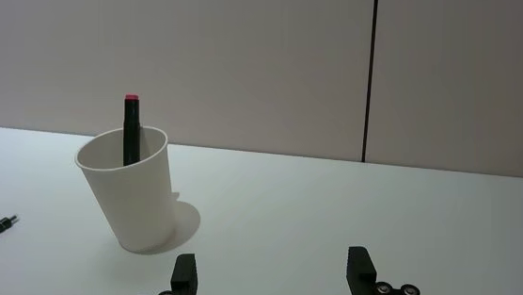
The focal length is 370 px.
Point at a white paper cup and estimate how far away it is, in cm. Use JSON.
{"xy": [132, 194], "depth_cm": 35.0}
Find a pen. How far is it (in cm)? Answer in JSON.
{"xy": [7, 222], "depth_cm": 44.4}
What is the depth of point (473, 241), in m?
0.394
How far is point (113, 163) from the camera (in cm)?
40.3
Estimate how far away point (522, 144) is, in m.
0.455
